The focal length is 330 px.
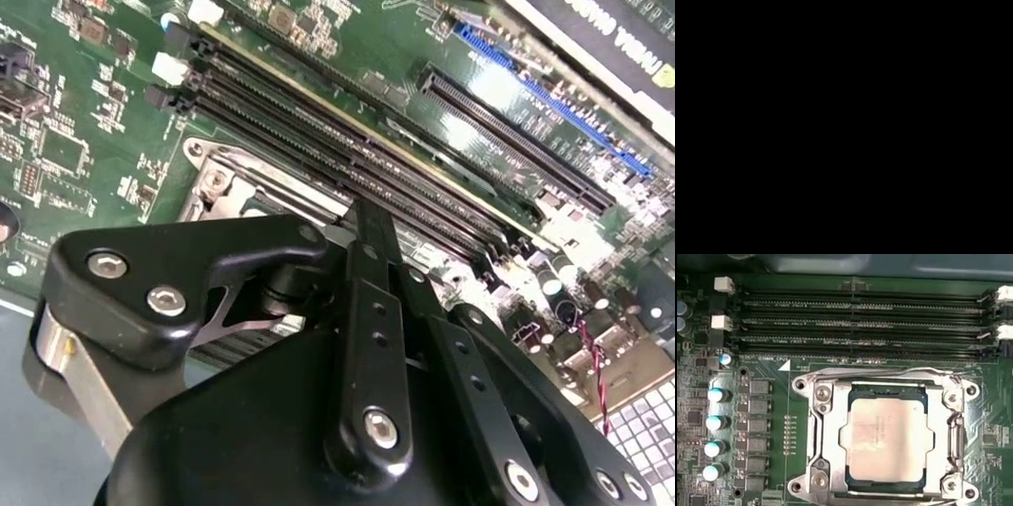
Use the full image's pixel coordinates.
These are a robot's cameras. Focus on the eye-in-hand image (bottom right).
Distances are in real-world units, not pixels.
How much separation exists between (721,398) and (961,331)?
5.32 inches

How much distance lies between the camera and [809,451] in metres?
0.174

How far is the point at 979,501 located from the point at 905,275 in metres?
0.131

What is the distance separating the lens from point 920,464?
173 millimetres

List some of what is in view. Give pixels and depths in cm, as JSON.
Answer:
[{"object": "metal-framed socket", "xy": [816, 441], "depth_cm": 17.5}]

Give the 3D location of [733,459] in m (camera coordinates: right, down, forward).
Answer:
(-0.061, 0.043, 0.176)

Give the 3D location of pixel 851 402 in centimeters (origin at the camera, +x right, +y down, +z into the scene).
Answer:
(0.3, 1.2, 17.8)

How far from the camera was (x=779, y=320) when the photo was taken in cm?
18.4

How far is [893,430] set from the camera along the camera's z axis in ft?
0.570

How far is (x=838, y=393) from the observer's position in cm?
17.6

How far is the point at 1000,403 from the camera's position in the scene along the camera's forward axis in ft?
0.610

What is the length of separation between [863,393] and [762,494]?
77 millimetres

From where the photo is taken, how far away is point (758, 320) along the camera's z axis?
0.183m

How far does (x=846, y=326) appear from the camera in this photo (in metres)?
0.185

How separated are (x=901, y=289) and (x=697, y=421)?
5.32 inches
